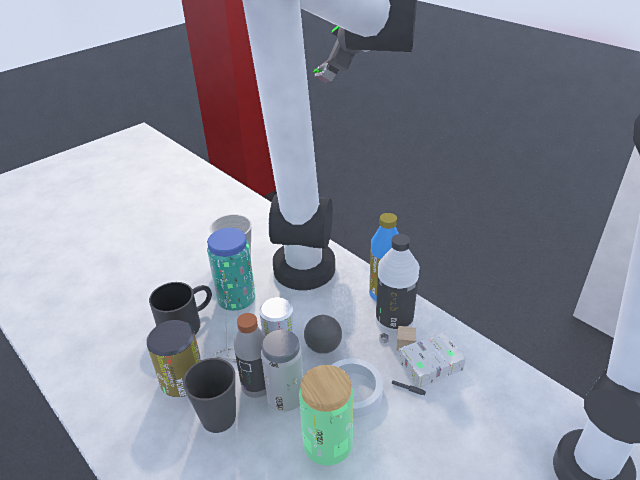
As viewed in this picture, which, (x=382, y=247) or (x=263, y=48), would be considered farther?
(x=382, y=247)

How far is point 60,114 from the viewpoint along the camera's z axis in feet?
12.602

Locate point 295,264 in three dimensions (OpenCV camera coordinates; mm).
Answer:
(-48, 48, 1081)

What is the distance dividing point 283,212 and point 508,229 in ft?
6.341

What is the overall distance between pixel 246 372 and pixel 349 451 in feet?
0.639

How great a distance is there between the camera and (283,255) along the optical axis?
3.676 ft

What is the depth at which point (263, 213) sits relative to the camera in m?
1.300

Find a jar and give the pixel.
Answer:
[282,369]

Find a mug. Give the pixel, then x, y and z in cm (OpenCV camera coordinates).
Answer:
(177, 299), at (-26.5, 11.1, 102.5)

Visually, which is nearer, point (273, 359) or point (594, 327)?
point (273, 359)

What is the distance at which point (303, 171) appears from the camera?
3.000 ft

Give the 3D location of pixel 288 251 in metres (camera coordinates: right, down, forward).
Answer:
(-0.061, 0.022, 1.073)

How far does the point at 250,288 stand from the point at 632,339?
0.641m

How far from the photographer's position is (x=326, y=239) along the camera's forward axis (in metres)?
1.042

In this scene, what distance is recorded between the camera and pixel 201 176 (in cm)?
144.0

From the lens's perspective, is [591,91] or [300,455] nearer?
[300,455]

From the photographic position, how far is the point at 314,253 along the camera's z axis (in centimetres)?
107.0

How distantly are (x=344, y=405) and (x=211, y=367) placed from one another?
0.753 feet

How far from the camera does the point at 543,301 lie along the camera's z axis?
2.278 metres
